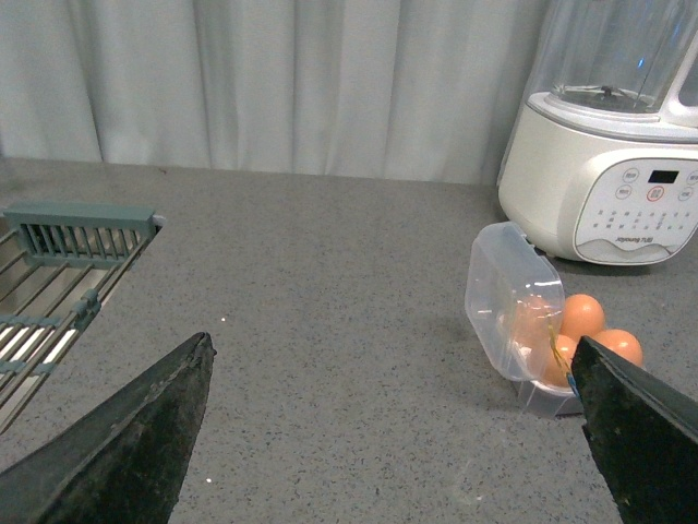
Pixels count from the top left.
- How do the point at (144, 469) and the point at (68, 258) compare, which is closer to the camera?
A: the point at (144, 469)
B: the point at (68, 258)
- A
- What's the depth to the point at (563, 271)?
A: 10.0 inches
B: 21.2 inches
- B
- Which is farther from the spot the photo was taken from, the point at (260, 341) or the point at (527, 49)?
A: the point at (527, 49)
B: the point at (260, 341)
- A
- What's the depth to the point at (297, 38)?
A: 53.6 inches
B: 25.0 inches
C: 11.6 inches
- B
